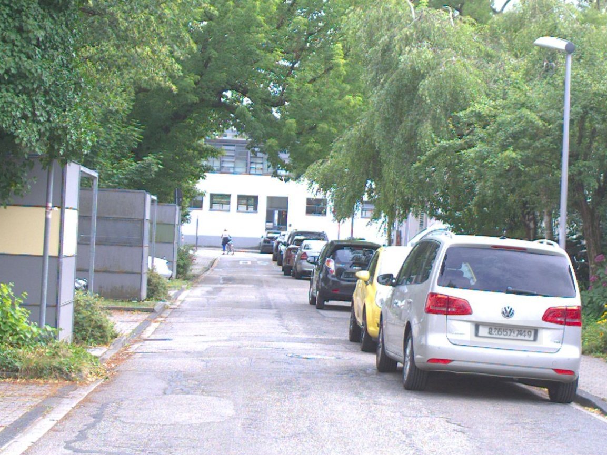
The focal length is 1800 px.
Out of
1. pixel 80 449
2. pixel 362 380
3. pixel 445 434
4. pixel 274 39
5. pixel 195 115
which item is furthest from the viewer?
pixel 195 115

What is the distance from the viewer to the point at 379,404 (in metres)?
16.9

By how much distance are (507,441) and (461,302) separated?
3.47 m

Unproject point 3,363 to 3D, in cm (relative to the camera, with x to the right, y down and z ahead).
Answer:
(-295, 133, 1767)

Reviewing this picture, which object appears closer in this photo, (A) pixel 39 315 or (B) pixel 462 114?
(A) pixel 39 315

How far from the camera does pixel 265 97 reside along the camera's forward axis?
56568mm

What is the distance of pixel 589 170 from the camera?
2856 centimetres

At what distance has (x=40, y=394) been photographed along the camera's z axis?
16889 mm

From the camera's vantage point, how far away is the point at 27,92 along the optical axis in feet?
58.5

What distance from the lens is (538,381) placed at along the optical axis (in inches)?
695

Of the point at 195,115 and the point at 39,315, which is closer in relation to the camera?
the point at 39,315

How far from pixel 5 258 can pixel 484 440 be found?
25.1 ft

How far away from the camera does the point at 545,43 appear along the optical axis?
34.1 meters

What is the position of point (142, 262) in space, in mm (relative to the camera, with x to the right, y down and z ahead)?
(-3274, 695, 36565)

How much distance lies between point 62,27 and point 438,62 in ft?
56.7

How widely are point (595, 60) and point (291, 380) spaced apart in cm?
1668

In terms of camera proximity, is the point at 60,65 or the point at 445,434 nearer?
the point at 445,434

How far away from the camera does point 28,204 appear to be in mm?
19909

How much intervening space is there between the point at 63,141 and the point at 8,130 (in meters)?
0.88

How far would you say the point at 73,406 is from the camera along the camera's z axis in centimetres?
1597

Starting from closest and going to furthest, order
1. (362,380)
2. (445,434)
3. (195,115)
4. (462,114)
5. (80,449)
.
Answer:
(80,449), (445,434), (362,380), (462,114), (195,115)

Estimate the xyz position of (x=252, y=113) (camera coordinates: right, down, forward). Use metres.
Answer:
(-1.57, -3.49, 55.50)

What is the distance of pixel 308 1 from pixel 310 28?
4.79 m
